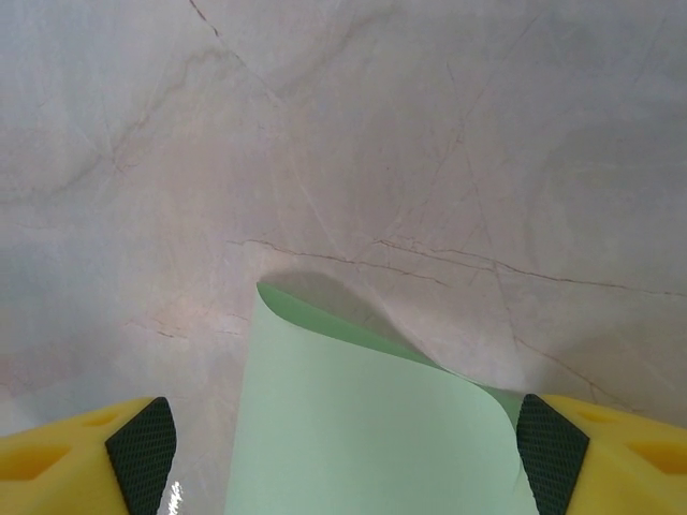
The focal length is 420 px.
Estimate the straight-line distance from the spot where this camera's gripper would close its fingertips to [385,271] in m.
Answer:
0.038

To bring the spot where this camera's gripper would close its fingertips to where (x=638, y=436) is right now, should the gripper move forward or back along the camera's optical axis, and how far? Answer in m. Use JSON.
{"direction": "back", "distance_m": 0.023}

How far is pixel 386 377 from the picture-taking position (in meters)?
0.116

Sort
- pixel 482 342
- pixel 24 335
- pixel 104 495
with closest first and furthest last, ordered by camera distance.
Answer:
pixel 104 495 → pixel 482 342 → pixel 24 335

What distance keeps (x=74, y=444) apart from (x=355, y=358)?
0.070 m

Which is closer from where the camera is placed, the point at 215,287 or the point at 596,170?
the point at 596,170

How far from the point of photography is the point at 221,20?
4.94 inches

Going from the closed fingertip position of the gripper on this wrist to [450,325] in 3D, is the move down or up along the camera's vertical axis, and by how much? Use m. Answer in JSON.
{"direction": "up", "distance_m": 0.019}

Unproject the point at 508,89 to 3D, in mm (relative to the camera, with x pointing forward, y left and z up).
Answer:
(89, -36, 36)

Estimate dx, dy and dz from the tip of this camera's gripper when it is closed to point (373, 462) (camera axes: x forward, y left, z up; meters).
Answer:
(0.030, -0.009, -0.025)

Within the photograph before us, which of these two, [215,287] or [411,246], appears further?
[215,287]

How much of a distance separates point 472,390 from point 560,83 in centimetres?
7.1

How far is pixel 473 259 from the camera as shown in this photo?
9.8 cm

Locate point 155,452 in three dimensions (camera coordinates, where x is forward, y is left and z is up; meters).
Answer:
(0.086, 0.038, -0.040)

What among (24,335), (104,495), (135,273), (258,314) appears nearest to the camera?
(104,495)

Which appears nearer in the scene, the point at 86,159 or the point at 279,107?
the point at 279,107

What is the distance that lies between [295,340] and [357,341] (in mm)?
22

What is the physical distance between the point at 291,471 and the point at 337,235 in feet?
0.273

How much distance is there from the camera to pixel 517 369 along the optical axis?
97mm

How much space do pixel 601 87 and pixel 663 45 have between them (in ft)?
0.035

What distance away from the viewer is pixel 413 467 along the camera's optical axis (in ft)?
0.380

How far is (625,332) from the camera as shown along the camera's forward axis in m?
0.085

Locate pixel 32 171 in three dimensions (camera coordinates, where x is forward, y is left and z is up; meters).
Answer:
(0.200, 0.146, 0.042)

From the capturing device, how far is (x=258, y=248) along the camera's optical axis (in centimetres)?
13.2

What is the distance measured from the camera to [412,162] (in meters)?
0.102

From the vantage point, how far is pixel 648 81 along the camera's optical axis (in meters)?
0.076

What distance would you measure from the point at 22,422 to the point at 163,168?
0.703 ft
